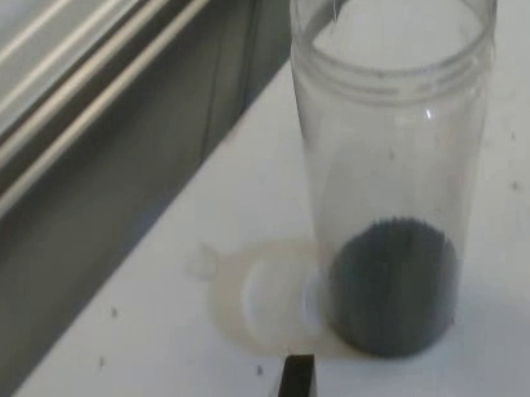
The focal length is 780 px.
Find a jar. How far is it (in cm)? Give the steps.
Pixel: (393, 151)
Edge pixels: (303, 144), (480, 144)
Size in pixels = 480 − 303 = 177 px
Physical size ≈ 5.9 cm
Depth = focal length × physical size ÷ size in pixels = 780 × 5.9 ÷ 177 = 26.0 cm
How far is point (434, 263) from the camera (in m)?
0.305
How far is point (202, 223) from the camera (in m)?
0.422
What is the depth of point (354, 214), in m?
0.273
